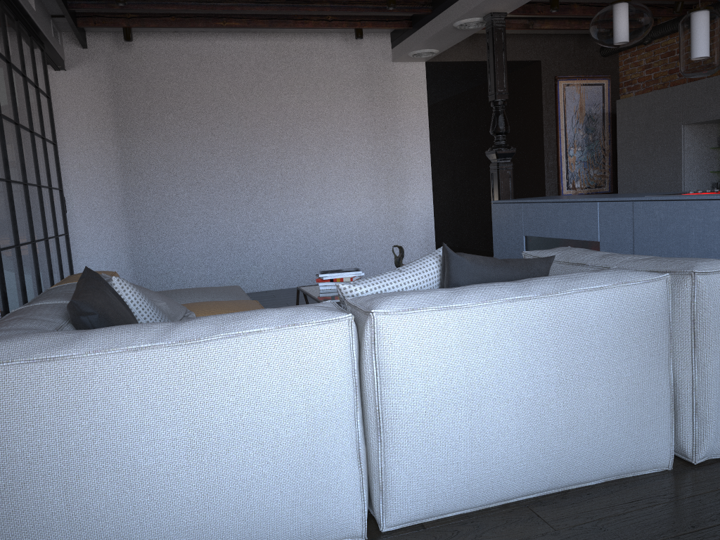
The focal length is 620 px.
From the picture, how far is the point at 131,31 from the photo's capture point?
5.67 m

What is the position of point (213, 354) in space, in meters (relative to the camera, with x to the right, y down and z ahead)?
(-0.37, 0.20, 1.59)

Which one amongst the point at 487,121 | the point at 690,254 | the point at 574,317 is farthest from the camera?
the point at 487,121

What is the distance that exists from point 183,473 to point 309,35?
5.99m

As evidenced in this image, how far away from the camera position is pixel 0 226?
131 inches

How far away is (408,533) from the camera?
1.78 m

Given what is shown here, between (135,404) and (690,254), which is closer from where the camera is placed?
(135,404)

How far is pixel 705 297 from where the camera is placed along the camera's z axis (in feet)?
6.54

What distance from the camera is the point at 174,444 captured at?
154 cm

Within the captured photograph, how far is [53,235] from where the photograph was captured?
471cm

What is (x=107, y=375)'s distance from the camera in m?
1.52

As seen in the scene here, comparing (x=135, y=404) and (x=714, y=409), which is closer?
(x=135, y=404)

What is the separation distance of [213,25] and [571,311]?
5016mm

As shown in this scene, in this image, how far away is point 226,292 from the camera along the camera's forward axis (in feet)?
13.9

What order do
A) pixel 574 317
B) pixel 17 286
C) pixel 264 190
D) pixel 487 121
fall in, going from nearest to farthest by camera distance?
pixel 574 317
pixel 17 286
pixel 264 190
pixel 487 121

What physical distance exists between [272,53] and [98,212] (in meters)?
2.44

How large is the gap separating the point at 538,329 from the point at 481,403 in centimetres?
28

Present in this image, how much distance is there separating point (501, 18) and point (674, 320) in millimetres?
3933

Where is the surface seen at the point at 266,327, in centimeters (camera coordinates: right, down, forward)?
(-25, 14, 165)

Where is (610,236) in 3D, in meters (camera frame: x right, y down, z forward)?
(1.52, -0.23, 3.79)

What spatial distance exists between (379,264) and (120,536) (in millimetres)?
5764

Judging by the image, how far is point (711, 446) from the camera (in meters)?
2.05

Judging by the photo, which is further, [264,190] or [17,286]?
[264,190]
